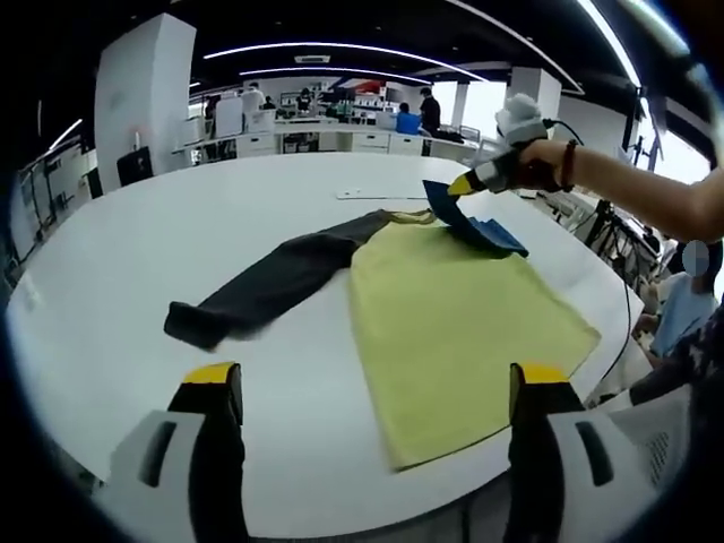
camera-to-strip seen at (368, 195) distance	23.2 inches
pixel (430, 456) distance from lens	6.1 inches
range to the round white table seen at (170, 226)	15.9 inches
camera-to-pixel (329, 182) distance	25.6 inches
